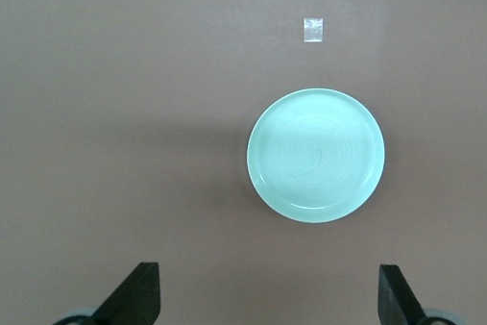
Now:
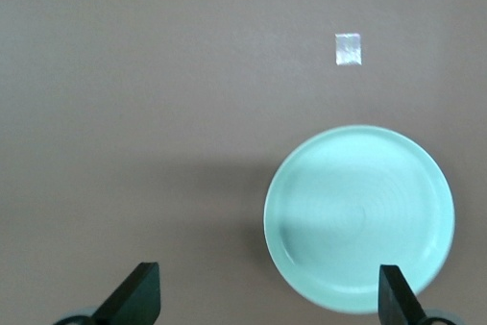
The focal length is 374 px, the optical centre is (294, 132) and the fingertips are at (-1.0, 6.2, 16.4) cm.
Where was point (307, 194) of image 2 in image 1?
[279, 140]
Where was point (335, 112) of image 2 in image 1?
[302, 78]
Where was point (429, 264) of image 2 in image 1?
[366, 190]
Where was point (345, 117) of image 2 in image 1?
[309, 82]
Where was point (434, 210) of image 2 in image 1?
[371, 150]
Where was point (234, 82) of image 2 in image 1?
[226, 52]
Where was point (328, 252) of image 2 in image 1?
[295, 182]
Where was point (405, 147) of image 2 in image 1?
[352, 105]
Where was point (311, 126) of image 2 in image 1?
[284, 87]
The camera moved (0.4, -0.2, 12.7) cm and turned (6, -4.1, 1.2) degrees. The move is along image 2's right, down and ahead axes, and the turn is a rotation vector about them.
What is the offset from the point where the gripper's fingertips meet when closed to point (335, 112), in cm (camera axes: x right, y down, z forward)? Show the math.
In image 1: (302, 78)
Lens distortion: small
Corrected for the turn = (302, 78) rotated by (-6, 4.1, -1.2) degrees = (328, 117)
Shift in x = 328 - 335 = -7 px, too small to triangulate
Estimated depth: about 36.8 cm
Right of the camera = (x - centre x) * depth / focal length = (335 - 294) * 36.8 / 374 = 4.0 cm
Down from the camera = (y - centre y) * depth / focal length = (112 - 132) * 36.8 / 374 = -2.0 cm
Offset = (right, down, depth) - fingertips = (4.0, -2.0, 36.8) - (-1.0, 6.2, 16.4) = (5.0, -8.2, 20.4) cm
Would closing now pinch that exact spot? no
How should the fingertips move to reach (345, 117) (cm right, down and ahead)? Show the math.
In image 1: (309, 82)
Lens distortion: small
Corrected for the turn = (309, 82) rotated by (-6, 4.1, -1.2) degrees = (335, 121)
Shift in x = 335 - 345 = -10 px
Pixels from centre = 335 - 294 = 41 px
Depth = (focal length * move right - pixels from centre * move ahead) / shift = (374 * 0.4 - 41 * 12.7) / (-10) = (149.6 - 520.7) / (-10) = -371.1 / (-10) = 37.1 cm
Right of the camera = (x - centre x) * depth / focal length = (345 - 294) * 37.1 / 374 = 5.1 cm
Down from the camera = (y - centre y) * depth / focal length = (117 - 132) * 37.1 / 374 = -1.5 cm
Offset = (right, down, depth) - fingertips = (5.1, -1.5, 37.1) - (-1.0, 6.2, 16.4) = (6.1, -7.7, 20.7) cm
Would closing now pinch that exact spot? no
